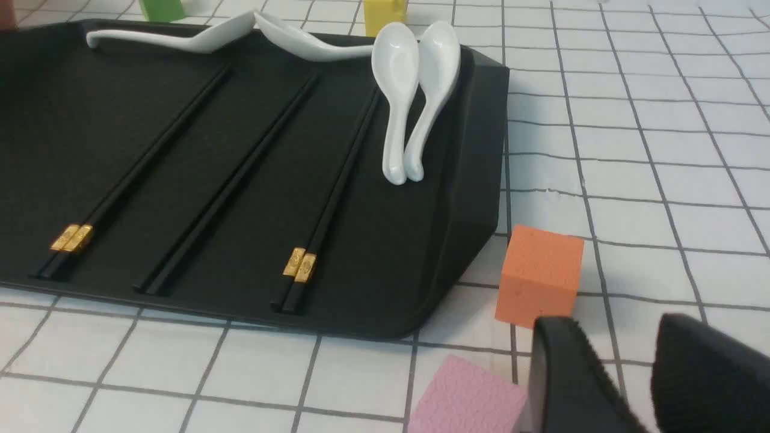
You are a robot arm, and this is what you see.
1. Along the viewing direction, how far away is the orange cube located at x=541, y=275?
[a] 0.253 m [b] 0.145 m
[a] 0.253 m
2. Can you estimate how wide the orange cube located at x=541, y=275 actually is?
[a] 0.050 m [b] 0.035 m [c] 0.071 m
[b] 0.035 m
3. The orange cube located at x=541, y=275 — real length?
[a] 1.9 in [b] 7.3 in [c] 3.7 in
[a] 1.9 in
